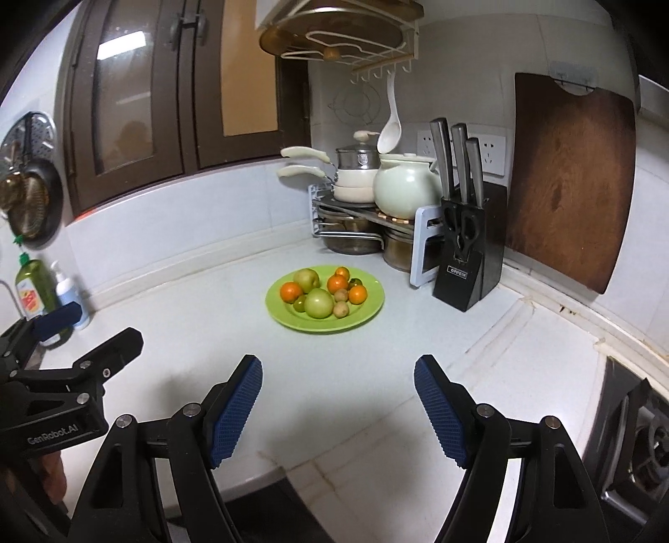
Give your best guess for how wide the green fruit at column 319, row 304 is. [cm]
4.7
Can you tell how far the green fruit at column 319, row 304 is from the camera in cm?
41.7
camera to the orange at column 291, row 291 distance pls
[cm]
45.6
